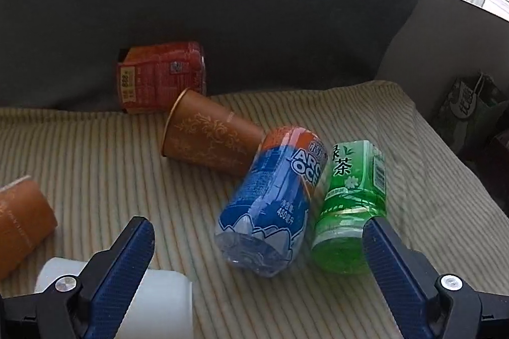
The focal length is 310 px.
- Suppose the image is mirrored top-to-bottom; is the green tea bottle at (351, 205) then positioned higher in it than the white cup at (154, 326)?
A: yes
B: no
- B: no
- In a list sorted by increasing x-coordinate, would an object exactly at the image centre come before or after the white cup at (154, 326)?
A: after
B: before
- A: after
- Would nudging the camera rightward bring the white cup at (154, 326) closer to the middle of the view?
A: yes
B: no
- B: no
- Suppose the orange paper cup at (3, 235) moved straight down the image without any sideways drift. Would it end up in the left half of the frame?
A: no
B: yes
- B: yes
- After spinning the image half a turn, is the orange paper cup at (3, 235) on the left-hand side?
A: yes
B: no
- B: no
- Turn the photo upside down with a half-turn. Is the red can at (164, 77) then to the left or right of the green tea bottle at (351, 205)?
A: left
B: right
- B: right
